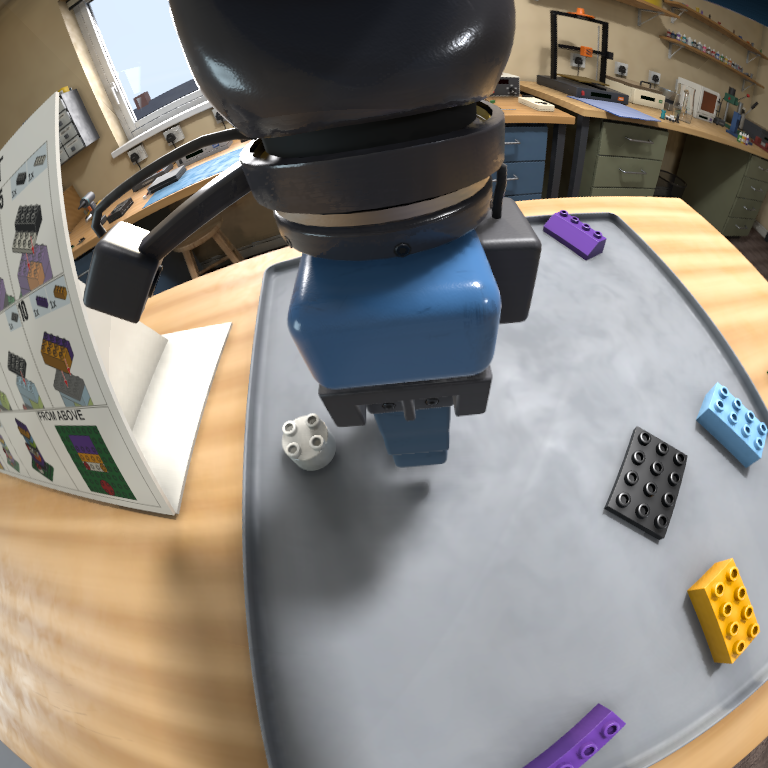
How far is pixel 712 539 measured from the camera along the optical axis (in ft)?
0.47

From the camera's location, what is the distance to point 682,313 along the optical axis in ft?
0.81

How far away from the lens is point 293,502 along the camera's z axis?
0.21m

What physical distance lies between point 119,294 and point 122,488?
20.8cm

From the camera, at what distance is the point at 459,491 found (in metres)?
0.20

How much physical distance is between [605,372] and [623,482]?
0.09m

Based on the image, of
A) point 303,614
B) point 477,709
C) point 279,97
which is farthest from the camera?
point 303,614

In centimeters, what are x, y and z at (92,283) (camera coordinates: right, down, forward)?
(-8.8, -3.0, 7.7)

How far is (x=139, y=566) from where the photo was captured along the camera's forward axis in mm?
198

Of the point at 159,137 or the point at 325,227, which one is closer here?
the point at 325,227

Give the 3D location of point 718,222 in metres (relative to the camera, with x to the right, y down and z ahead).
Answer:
(2.350, -1.134, 1.465)

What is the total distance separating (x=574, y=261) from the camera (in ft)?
0.99

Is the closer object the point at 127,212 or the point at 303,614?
the point at 303,614

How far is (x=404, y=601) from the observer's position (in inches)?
6.70

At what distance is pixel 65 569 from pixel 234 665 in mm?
206

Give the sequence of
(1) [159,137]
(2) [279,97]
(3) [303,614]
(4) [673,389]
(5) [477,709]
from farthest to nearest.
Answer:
(1) [159,137] → (4) [673,389] → (3) [303,614] → (5) [477,709] → (2) [279,97]

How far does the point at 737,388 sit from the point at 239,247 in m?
2.27

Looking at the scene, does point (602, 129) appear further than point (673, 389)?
Yes

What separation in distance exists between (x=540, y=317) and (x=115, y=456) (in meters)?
0.35

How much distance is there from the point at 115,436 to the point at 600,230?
19.83 inches

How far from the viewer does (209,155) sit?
1.20m

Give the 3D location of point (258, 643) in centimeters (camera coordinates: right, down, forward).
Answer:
(-7.4, 15.4, 15.9)

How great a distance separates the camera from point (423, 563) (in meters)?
0.18
